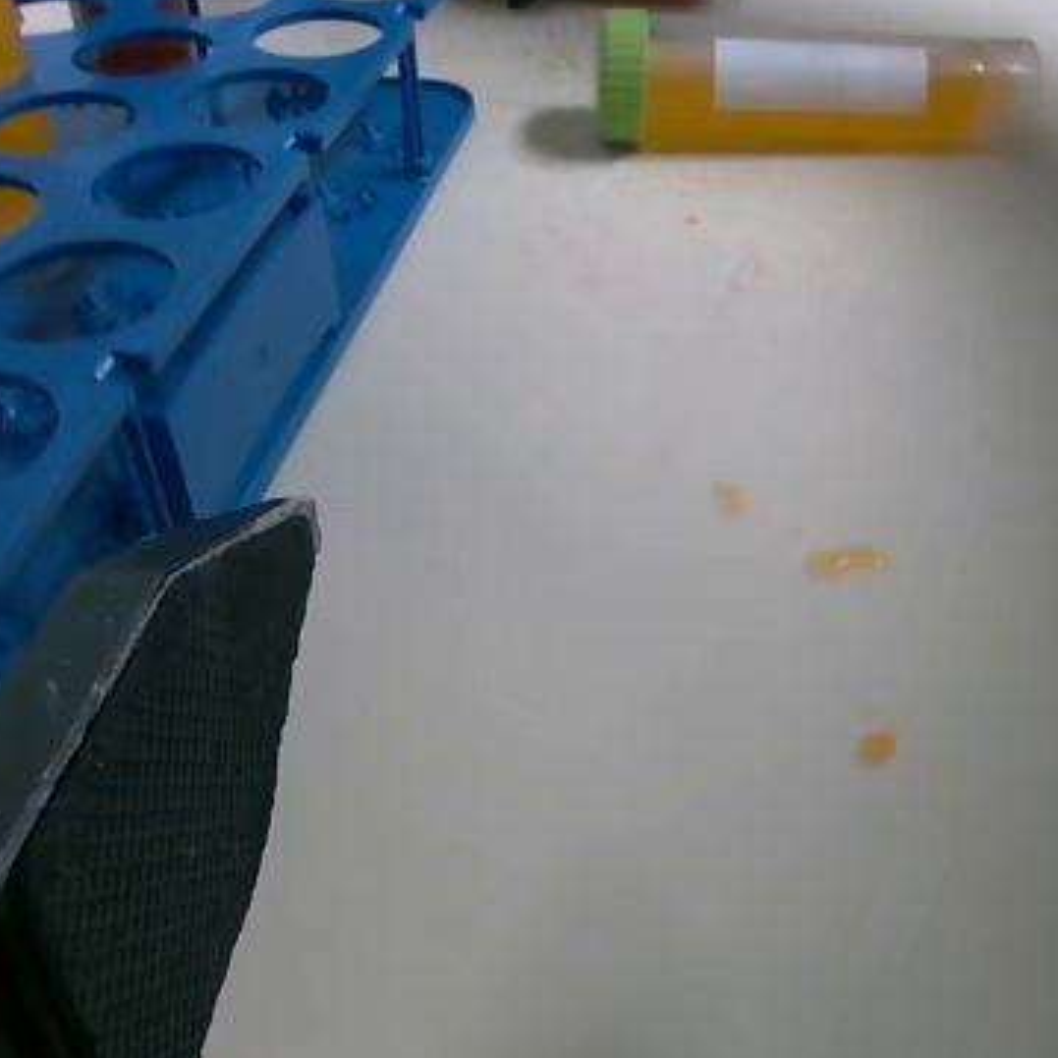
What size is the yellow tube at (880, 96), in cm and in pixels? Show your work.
True size: about 12.4 cm
Edges: (598, 78), (1033, 107)
Size in pixels = sqrt((1033 - 598)^2 + (107 - 78)^2) = 436 px
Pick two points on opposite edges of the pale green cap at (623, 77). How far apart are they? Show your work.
True size: about 3.5 cm
Edges: (623, 10), (623, 145)
Size in pixels = 145 - 10 = 135 px
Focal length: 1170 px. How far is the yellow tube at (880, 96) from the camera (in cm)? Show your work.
Depth = focal length * true size / size in pixels = 1170 * 12.4 / 436 = 33.3 cm
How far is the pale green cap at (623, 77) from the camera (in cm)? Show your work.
Depth = focal length * true size / size in pixels = 1170 * 3.5 / 135 = 30.3 cm
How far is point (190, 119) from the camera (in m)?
0.223
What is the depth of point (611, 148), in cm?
31.7
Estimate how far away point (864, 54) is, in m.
0.311
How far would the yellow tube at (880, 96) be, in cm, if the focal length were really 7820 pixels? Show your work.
Depth = focal length * true size / size in pixels = 7820 * 12.4 / 436 = 222.4 cm
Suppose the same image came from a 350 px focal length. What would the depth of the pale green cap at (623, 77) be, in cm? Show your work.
Depth = focal length * true size / size in pixels = 350 * 3.5 / 135 = 9.1 cm
